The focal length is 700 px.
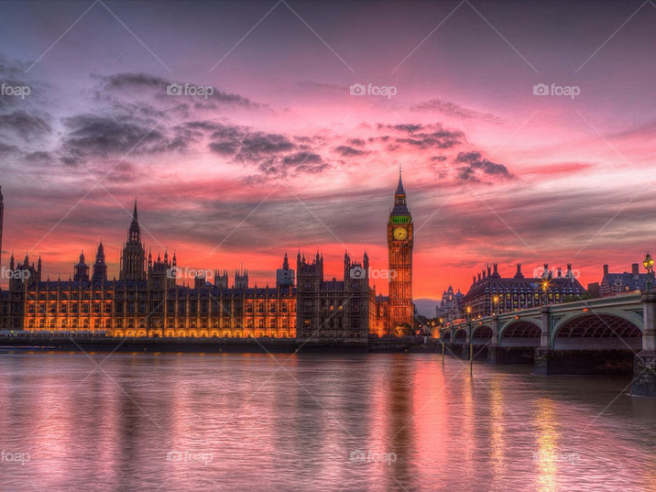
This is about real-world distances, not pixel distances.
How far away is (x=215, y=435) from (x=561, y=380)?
38.5 metres

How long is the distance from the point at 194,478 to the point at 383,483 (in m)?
4.66

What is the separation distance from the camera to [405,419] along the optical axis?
1152 inches

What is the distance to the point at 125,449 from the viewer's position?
71.0 feet

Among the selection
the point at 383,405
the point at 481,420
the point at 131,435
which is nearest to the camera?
the point at 131,435

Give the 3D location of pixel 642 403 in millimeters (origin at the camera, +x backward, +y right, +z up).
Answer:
(-36403, 16611, -8324)

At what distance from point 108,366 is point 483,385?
4089 centimetres

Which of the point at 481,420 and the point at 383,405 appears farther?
the point at 383,405

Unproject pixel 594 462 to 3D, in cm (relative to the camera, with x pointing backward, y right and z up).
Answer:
(-1982, 763, -620)

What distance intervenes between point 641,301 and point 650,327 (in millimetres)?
1905

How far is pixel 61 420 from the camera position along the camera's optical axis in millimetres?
28154

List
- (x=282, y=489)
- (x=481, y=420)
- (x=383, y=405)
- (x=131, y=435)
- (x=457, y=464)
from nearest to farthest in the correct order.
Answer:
(x=282, y=489) < (x=457, y=464) < (x=131, y=435) < (x=481, y=420) < (x=383, y=405)

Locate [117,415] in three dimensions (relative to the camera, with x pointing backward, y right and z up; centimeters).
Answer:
(-2992, -884, -714)

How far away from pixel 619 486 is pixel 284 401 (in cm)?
2124

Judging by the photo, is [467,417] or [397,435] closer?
[397,435]

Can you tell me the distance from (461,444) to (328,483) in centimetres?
701

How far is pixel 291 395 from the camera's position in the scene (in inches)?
1552

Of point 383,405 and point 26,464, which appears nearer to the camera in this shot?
point 26,464

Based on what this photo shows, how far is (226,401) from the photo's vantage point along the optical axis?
117 ft

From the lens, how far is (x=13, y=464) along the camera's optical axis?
63.5 ft

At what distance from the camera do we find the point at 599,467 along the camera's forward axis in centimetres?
1909

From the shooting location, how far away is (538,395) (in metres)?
41.2

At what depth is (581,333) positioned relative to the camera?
211 feet
